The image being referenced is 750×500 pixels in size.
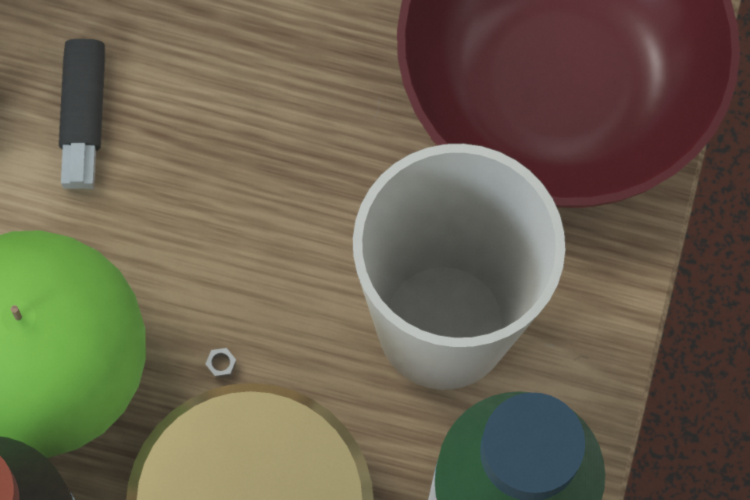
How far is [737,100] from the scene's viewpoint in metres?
1.633

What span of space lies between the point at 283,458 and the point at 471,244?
0.338 feet

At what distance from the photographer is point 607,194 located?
0.827 meters

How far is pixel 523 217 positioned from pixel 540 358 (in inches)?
3.31

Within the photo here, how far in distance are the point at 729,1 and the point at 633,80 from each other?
49 mm

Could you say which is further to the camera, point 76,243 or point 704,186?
point 704,186

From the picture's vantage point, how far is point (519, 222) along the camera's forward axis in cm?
78.6

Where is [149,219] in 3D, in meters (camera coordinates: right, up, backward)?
(-0.083, 0.011, -0.859)

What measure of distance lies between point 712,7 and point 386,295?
0.532 feet

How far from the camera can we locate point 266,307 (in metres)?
0.850

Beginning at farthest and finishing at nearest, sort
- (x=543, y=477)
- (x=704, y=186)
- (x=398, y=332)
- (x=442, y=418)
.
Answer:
(x=704, y=186), (x=442, y=418), (x=398, y=332), (x=543, y=477)

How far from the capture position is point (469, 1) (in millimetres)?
876

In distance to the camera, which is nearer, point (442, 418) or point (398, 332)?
point (398, 332)

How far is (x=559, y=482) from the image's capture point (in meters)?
0.678

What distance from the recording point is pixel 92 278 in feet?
2.580

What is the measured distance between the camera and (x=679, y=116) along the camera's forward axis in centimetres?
86.1

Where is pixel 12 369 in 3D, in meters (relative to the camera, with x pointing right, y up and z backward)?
(-0.120, -0.040, -0.769)
